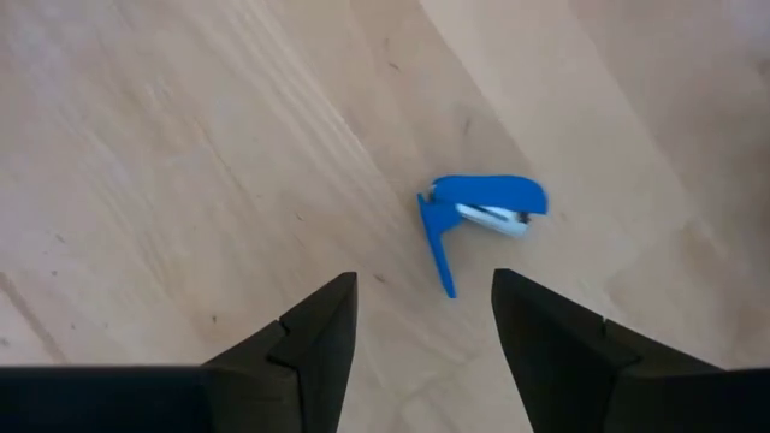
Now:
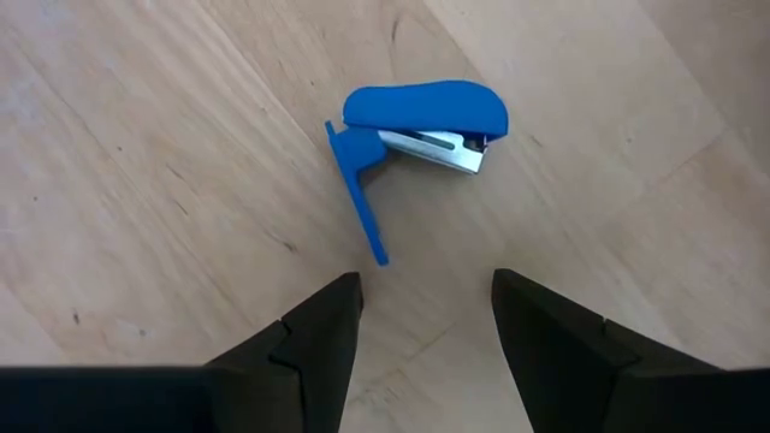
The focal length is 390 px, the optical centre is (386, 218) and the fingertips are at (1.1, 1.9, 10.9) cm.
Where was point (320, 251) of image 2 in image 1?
[402, 284]
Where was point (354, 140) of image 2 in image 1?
[438, 209]
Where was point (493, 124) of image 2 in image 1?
[537, 207]
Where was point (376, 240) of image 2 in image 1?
[448, 280]
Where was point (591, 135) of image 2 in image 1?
[603, 215]
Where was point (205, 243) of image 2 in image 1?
[315, 271]
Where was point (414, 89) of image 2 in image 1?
[486, 179]
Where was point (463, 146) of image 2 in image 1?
[514, 218]
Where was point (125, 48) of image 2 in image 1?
[272, 126]
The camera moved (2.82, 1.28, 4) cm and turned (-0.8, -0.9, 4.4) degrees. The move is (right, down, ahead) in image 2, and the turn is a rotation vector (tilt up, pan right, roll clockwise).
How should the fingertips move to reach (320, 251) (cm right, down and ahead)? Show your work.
Match in image 1: (402, 284)
Lens distortion: small
With the camera's turn undone = (402, 284) rotated by (0.8, 0.9, -4.4) degrees = (413, 277)
Parallax in x = 413 - 320 = 93 px
Pixels from centre = 413 - 386 = 27 px
Depth = (focal length * move right - pixels from centre * move ahead) / parallax = (390 * 2.82 - 27 * 4) / 93 = (1099.8 - 108) / 93 = 991.8 / 93 = 10.7 cm
Right of the camera = (x - centre x) * depth / focal length = (320 - 386) * 10.7 / 390 = -1.8 cm
Down from the camera = (y - centre y) * depth / focal length = (251 - 218) * 10.7 / 390 = 0.9 cm
Offset = (right, down, depth) - fingertips = (-1.8, 0.9, 10.7) - (1.1, 1.9, 10.9) = (-2.9, -1.0, -0.2) cm
Would closing now pinch that exact spot? maybe
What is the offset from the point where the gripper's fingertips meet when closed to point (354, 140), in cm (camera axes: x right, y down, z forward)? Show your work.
Match in image 1: (438, 209)
Lens distortion: small
With the camera's turn undone = (438, 209) rotated by (0.8, 0.9, -4.4) degrees = (443, 199)
Parallax in x = 443 - 354 = 89 px
Pixels from centre = 443 - 386 = 57 px
Depth = (focal length * move right - pixels from centre * move ahead) / parallax = (390 * 2.82 - 57 * 4) / 89 = (1099.8 - 228) / 89 = 871.8 / 89 = 9.8 cm
Right of the camera = (x - centre x) * depth / focal length = (354 - 386) * 9.8 / 390 = -0.8 cm
Down from the camera = (y - centre y) * depth / focal length = (140 - 218) * 9.8 / 390 = -2.0 cm
Offset = (right, down, depth) - fingertips = (-0.8, -2.0, 9.8) - (1.1, 1.9, 10.9) = (-1.9, -3.9, -1.1) cm
Would closing now pinch that exact spot? no
